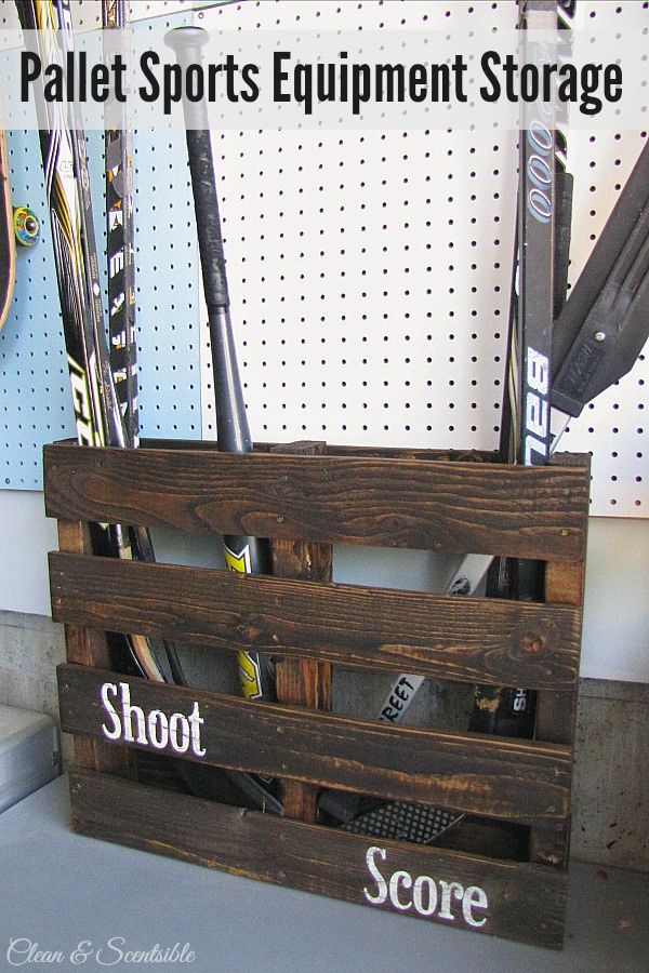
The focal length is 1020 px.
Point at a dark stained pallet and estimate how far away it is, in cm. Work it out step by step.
Position in the image: (330, 501)
Opposite edges: (49, 483), (585, 514)
Span in pixels = √((585 − 49)² + (514 − 483)²) = 537 px
Real span ≈ 63.0 cm
Depth = focal length × real span ÷ span in pixels = 1020 × 63.0 ÷ 537 = 119.7 cm
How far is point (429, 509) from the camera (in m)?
1.166
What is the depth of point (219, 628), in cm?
128.2
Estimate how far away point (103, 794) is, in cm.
140.6
